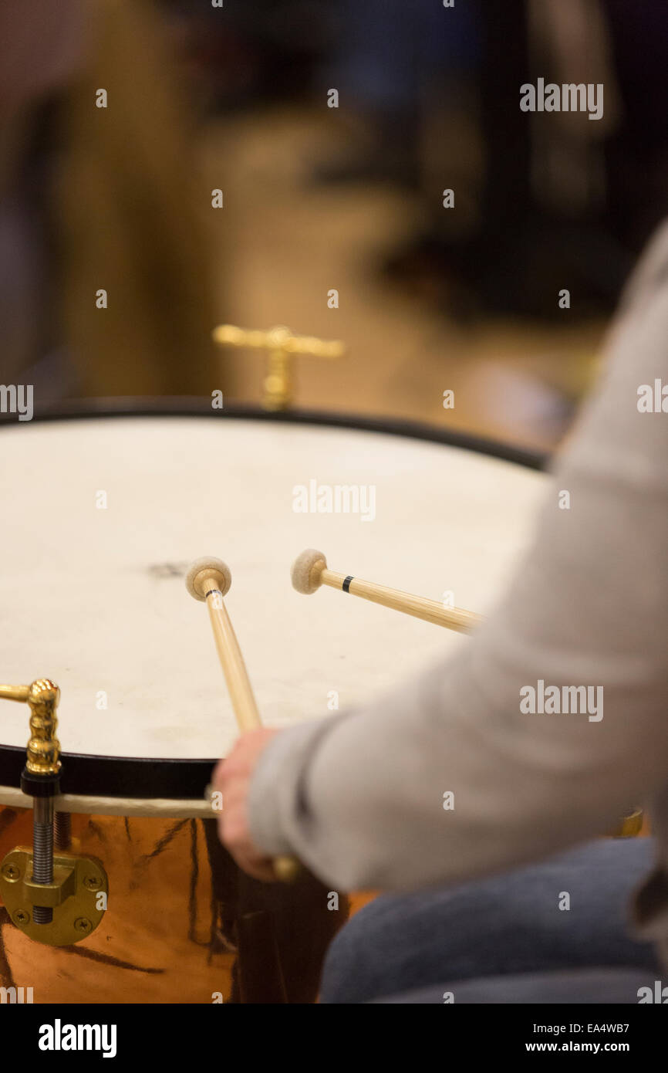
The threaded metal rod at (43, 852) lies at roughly 143 cm from the camera.
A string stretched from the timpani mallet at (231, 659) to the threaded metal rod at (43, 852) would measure 21 cm.
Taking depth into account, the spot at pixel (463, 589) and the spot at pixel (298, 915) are 44 cm apart.
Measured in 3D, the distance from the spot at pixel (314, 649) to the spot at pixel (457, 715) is 57 cm.
